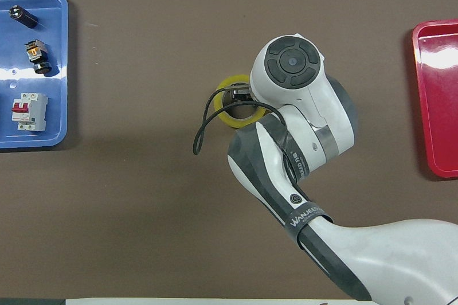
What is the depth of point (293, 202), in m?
0.453
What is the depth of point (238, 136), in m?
0.517
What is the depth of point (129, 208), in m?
0.838
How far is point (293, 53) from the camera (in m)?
0.481
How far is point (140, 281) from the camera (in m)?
0.816
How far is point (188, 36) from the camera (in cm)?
87.6
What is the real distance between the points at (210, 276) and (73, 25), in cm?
61.8
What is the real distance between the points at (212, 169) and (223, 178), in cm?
3.0
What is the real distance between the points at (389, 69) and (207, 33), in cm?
41.1
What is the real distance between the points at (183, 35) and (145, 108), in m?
0.183
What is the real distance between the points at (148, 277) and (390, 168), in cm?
56.1
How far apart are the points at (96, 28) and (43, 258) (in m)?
0.498
